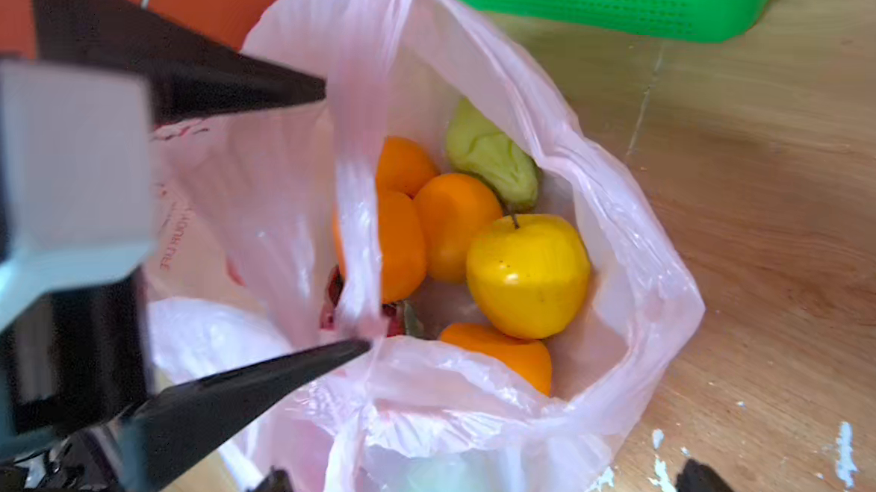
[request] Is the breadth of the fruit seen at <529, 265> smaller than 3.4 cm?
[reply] nope
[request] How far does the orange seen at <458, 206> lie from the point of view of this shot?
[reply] 35.1 cm
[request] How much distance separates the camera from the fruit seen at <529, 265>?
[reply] 29.4 cm
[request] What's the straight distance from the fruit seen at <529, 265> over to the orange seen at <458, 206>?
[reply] 7.9 cm
